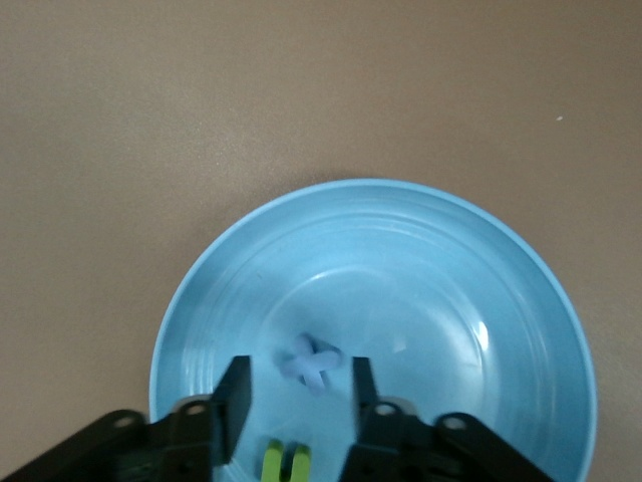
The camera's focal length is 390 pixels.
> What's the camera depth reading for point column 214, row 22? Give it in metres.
Around 0.203 metres.
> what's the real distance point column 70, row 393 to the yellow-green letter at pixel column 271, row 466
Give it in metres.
Around 0.115 metres.
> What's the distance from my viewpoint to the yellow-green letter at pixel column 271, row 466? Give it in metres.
Around 0.191 metres.
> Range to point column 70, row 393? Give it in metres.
Around 0.207 metres.
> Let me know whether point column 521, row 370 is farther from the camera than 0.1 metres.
Yes.
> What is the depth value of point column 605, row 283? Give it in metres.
Around 0.195 metres.
